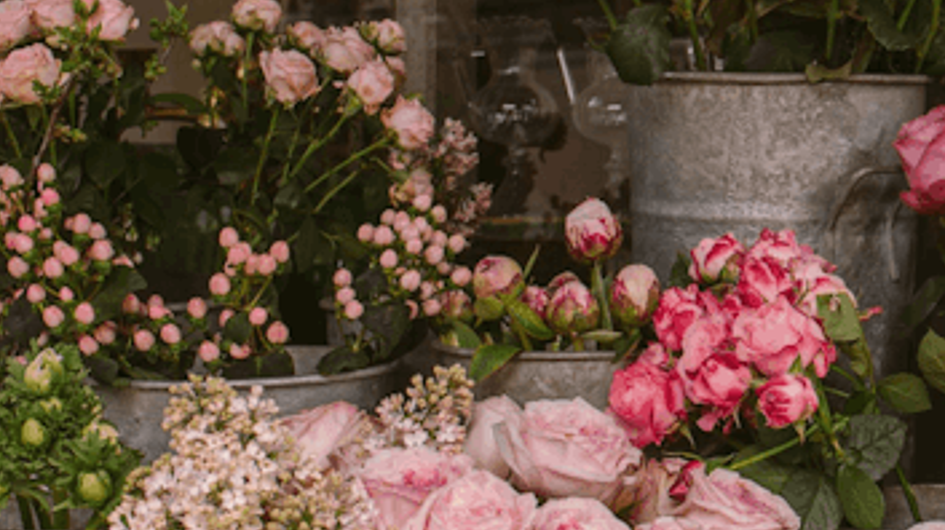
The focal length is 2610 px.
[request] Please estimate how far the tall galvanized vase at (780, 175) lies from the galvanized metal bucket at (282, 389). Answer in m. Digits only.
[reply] 0.38
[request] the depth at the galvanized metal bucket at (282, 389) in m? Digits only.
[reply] 1.77
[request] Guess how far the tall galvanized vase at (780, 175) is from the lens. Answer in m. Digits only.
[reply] 1.81
